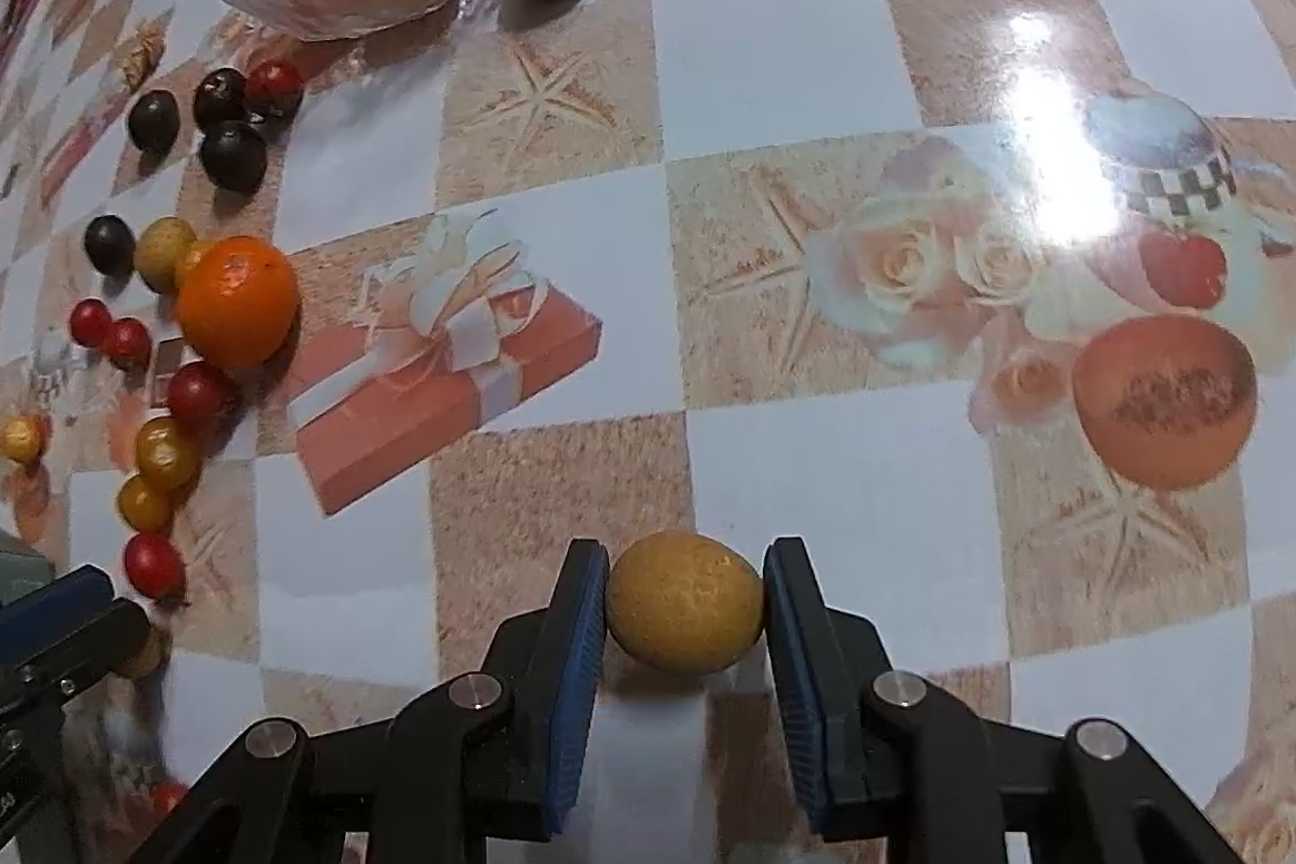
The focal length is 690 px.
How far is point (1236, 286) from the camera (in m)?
0.130
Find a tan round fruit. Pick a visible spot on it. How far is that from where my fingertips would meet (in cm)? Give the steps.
Where the fingertips would meet: at (689, 577), depth ≈ 12.9 cm
Tan round fruit: at (684, 601), depth ≈ 10.4 cm
Ahead = object depth - fingertip depth = 10.4 - 12.9 = -2.5 cm
Right of the fingertips ≈ -0.1 cm
Down from the fingertips ≈ -0.3 cm
Total distance = √(ahead² + right² + down²) = √((-2.5)² + (-0.1)² + (-0.3)²) = 2.5 cm
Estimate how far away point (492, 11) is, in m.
0.193
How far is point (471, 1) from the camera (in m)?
0.197
